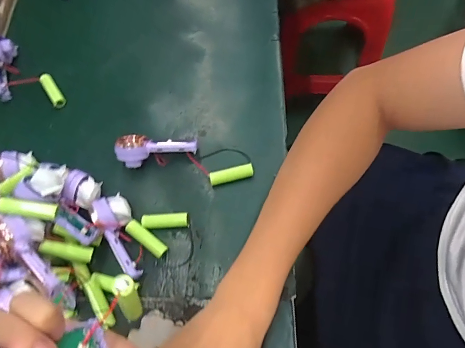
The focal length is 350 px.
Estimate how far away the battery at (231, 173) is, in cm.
39.2
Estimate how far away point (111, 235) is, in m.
0.339
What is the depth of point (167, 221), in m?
0.370
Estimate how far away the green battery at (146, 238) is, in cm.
36.9
